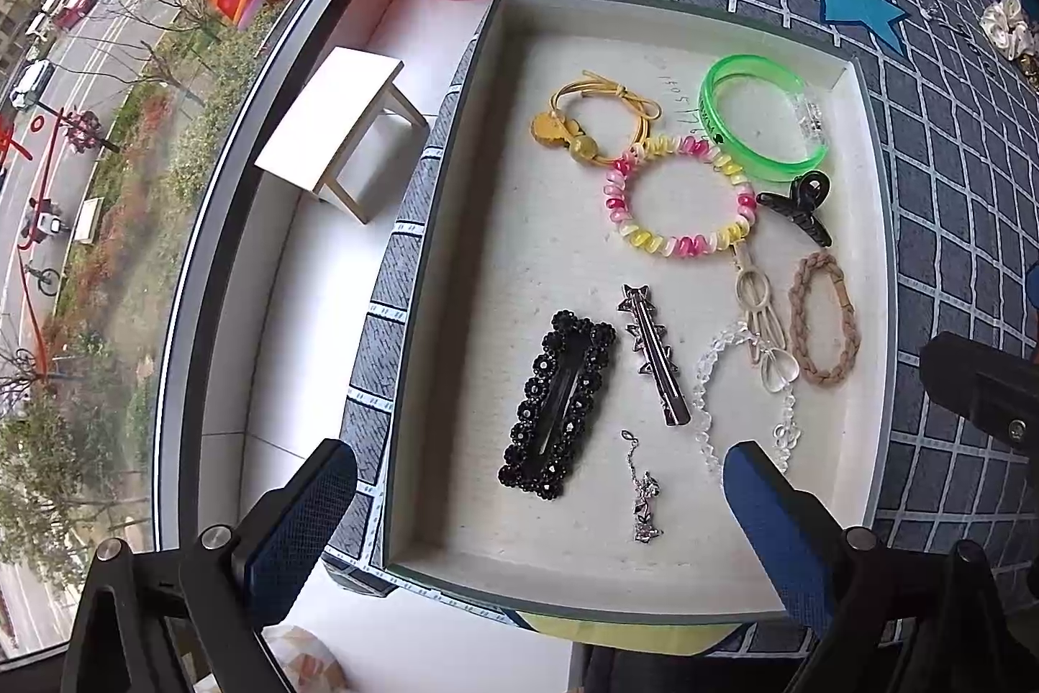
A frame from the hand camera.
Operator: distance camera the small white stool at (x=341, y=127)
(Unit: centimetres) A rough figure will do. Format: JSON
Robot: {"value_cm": 66}
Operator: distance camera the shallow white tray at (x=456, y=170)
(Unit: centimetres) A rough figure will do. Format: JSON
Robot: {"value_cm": 19}
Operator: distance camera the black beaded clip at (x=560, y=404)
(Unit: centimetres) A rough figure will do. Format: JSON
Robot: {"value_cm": 19}
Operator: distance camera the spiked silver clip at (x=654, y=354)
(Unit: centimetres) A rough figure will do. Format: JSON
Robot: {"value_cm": 19}
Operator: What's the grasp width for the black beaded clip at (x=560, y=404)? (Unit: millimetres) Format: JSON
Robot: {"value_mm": 31}
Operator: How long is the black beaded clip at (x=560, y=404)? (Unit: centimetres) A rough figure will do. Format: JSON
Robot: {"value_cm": 8}
